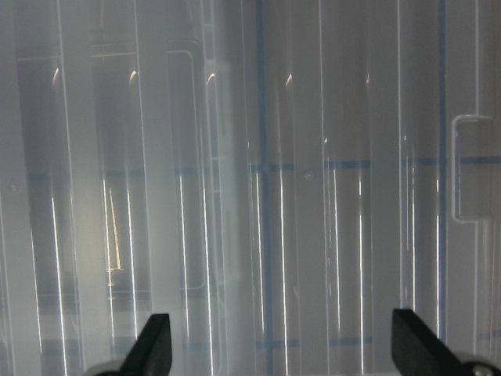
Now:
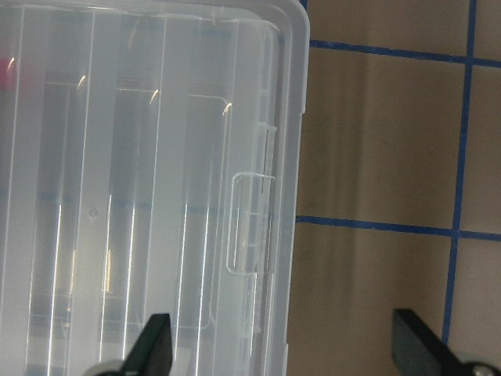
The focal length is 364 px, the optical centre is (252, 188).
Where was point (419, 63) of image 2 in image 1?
out of view
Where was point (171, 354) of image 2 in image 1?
on the gripper
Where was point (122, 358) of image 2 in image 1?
[135, 328]
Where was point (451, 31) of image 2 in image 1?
out of view
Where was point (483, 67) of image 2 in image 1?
out of view
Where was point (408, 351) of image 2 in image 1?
on the gripper
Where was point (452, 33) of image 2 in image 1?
out of view
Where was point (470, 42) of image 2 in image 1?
out of view
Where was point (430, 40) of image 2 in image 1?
out of view
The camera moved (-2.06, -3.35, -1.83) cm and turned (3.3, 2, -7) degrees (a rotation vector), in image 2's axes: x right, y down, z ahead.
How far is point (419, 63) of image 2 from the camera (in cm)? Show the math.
Match in image 1: out of view, so can't triangulate
Depth by eye ≈ 49.5 cm
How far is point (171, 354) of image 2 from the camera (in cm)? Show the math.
Match in image 1: it moves with the camera, so can't triangulate
Depth by eye ≈ 14.7 cm
